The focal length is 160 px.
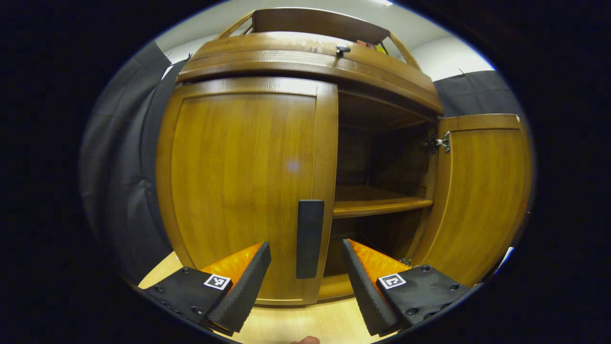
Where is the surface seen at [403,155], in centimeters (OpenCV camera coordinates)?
(31.2, -6.7, 40.4)

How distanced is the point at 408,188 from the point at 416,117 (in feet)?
0.755

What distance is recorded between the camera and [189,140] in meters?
0.176

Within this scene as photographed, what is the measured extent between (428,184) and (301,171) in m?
0.335

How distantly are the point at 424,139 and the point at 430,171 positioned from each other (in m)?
0.100

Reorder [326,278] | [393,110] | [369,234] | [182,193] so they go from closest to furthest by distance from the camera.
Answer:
1. [182,193]
2. [393,110]
3. [326,278]
4. [369,234]

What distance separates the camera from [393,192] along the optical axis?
40.8cm

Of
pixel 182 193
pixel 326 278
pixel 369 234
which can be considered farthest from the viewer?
pixel 369 234

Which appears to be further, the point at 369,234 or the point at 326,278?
the point at 369,234

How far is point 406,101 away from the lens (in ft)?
0.734

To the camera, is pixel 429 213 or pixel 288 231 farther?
pixel 429 213

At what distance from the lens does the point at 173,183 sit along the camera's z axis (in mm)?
173

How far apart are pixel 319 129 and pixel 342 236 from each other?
1.941 ft

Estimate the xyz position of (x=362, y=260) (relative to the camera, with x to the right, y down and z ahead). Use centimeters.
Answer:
(4.7, 7.9, 9.9)

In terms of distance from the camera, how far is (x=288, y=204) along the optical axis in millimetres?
208

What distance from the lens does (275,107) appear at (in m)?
0.196

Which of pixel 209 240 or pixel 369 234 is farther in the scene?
pixel 369 234

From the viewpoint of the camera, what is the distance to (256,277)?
9.1cm

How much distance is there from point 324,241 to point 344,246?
0.293 feet

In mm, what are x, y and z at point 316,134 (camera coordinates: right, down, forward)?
(17, -65, 208)

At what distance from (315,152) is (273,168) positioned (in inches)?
2.47

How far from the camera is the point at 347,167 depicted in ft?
1.907

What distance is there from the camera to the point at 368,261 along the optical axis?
9.5 centimetres
